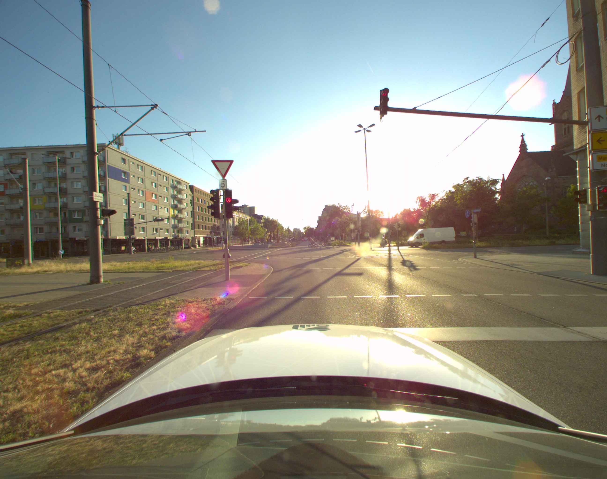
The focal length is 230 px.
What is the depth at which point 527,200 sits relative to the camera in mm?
41763

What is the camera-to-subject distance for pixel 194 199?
7526cm

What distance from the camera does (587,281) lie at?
7.69m

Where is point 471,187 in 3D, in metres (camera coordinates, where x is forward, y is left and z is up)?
(41.06, -29.70, 9.00)

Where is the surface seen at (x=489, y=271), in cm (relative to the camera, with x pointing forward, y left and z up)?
(1015, -813, -146)

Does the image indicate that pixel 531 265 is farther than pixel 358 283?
Yes

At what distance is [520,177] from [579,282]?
86.2m

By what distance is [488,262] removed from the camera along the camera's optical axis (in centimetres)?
1323

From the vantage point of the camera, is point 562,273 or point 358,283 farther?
point 562,273

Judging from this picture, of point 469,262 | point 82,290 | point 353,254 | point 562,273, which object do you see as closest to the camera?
point 82,290

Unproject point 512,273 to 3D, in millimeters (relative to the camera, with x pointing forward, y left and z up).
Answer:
(9449, -8532, -1451)

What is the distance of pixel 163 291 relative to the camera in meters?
7.13

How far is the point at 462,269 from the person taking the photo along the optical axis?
1094 centimetres

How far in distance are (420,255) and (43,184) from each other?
214ft

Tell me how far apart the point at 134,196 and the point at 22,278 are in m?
47.9

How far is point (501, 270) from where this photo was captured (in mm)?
10205

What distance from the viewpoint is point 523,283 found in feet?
24.3

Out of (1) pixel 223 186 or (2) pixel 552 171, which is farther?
(2) pixel 552 171

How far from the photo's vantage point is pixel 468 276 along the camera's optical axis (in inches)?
349

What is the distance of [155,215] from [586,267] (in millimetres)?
68671

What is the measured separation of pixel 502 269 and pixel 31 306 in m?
17.0

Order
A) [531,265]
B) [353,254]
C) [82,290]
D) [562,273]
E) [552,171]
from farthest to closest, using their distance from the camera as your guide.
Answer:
[552,171] → [353,254] → [531,265] → [562,273] → [82,290]

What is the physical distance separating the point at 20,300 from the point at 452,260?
64.5ft
